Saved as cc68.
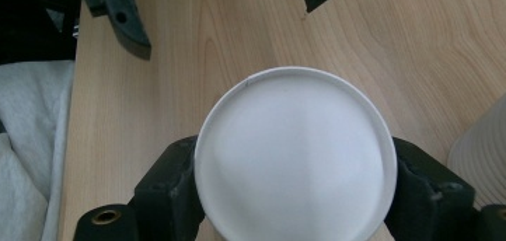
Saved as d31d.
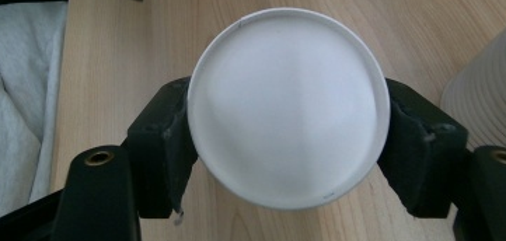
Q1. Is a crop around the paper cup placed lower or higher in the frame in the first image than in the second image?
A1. lower

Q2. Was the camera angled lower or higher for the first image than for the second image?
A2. higher

